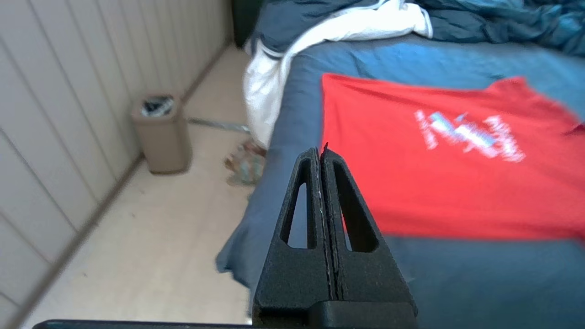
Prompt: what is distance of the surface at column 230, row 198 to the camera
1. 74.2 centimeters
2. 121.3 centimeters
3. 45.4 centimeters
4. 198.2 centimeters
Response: 2

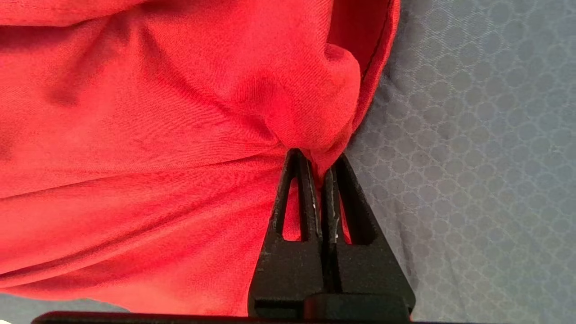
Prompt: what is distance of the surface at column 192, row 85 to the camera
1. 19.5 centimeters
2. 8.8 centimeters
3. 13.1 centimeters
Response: 3

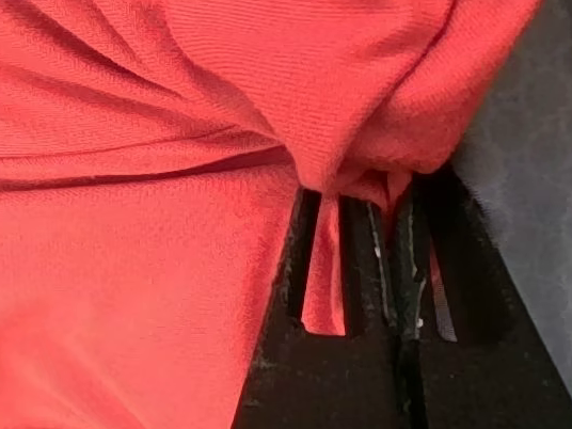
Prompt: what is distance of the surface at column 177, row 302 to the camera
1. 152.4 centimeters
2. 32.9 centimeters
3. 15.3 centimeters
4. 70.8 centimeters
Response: 3

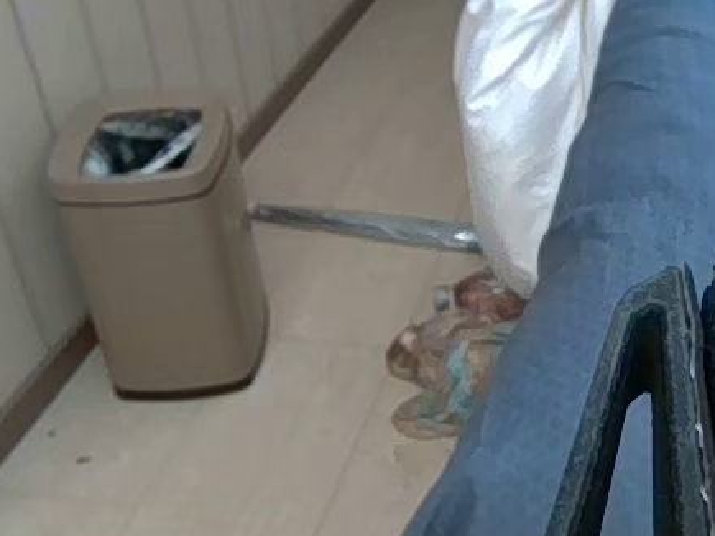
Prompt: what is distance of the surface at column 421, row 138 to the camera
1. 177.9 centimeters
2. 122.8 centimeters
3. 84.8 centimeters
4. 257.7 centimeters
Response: 1

